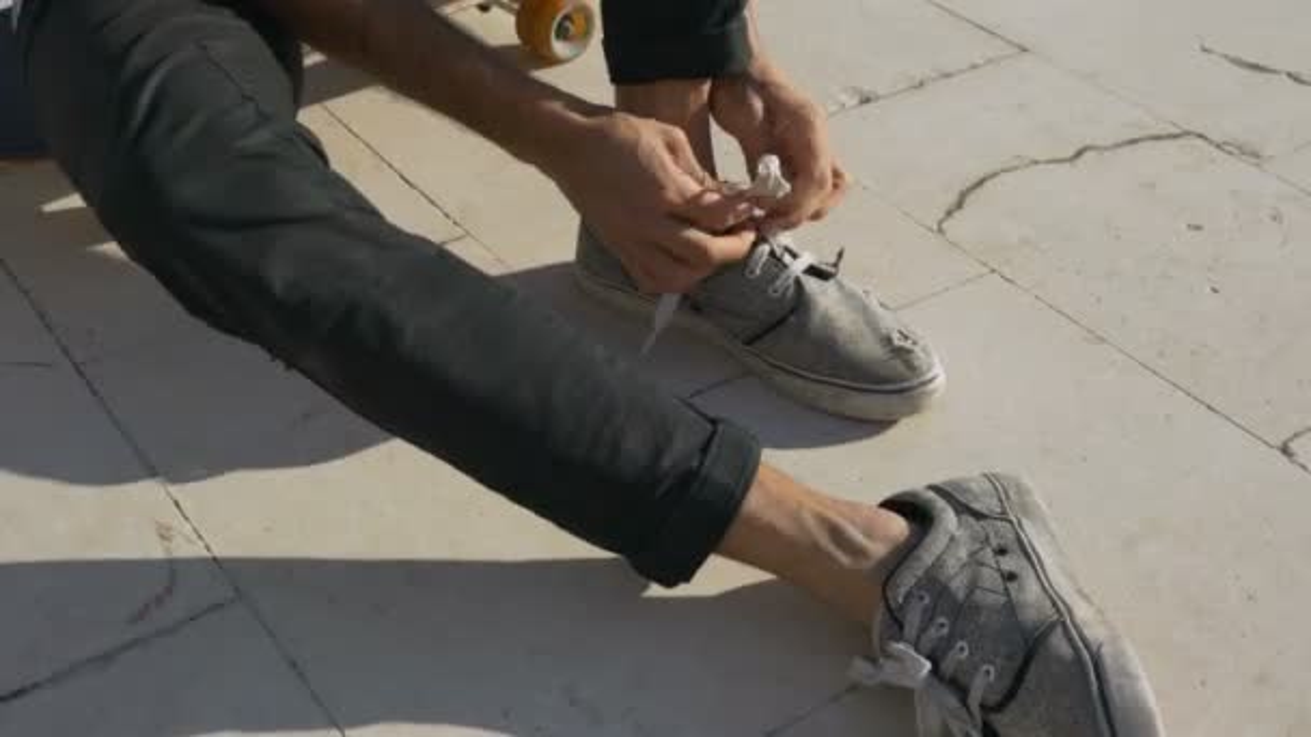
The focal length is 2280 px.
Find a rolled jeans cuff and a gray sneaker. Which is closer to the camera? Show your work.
Rolled jeans cuff: at (704, 509), depth ≈ 143.7 cm
Gray sneaker: at (792, 330), depth ≈ 172.4 cm
Comparison: 143.7 < 172.4
Closer to the camera: rolled jeans cuff
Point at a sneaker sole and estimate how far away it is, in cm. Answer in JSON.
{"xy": [785, 376], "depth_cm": 174.0}
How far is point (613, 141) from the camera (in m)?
1.54
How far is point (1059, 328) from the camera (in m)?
1.84
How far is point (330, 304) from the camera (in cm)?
141.1
